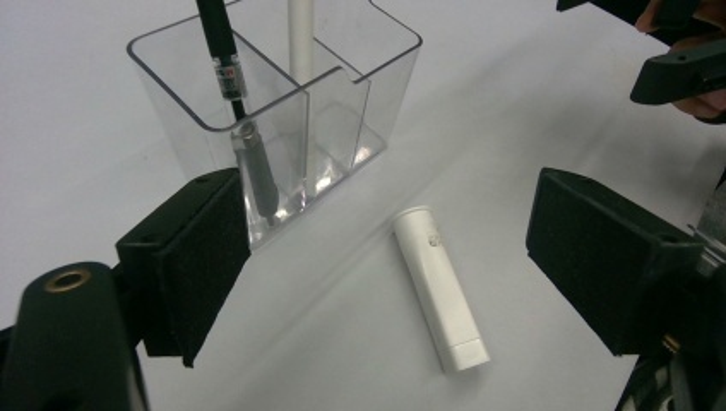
the white pen cap at pixel [440, 300] or point [226, 50] nearer to camera
Answer: point [226, 50]
how far between point [23, 23] and the white pen cap at pixel [440, 300]
Report lengths in centimetres. Number only.
Answer: 36.7
Point [571, 377]: more than 12 cm from the lens or not? (yes/no)
Answer: yes
In terms of depth, which comes first from the camera: point [23, 23] or point [559, 266]?
Answer: point [559, 266]
